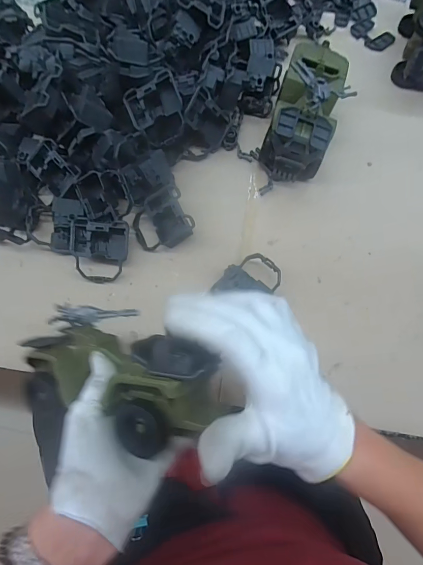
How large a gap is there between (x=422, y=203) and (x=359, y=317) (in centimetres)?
19.8

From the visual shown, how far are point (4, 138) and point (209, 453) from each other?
1.646 feet

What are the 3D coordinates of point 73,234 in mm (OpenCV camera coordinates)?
(-170, -55, 422)

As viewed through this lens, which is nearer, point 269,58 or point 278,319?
point 278,319

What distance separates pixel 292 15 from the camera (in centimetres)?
58.0

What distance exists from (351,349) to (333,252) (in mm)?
130

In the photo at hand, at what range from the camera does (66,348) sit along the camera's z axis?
29.0 cm

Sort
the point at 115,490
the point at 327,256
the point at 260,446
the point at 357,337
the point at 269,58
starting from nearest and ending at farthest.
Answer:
the point at 260,446, the point at 115,490, the point at 357,337, the point at 327,256, the point at 269,58

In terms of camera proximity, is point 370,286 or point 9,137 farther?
point 9,137

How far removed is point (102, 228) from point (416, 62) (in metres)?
0.499

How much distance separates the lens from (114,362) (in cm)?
28.2

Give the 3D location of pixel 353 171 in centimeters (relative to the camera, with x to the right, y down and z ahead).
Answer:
(20.0, -15.2, 50.6)

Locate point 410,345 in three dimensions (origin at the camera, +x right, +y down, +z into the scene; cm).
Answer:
(23.6, 7.8, 40.2)

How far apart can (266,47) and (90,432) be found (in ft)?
1.867

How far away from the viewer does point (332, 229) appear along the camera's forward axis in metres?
0.464

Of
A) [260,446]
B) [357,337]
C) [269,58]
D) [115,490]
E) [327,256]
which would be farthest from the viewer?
[269,58]

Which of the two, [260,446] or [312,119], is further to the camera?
[312,119]

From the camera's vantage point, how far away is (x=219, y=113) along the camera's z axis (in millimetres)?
493

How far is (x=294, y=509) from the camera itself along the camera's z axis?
0.380m

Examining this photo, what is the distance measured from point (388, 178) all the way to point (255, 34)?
0.289 metres

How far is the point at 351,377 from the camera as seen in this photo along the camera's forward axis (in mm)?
380

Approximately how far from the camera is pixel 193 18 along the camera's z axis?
508 mm

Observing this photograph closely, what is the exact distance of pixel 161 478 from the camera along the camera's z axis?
24.3 centimetres
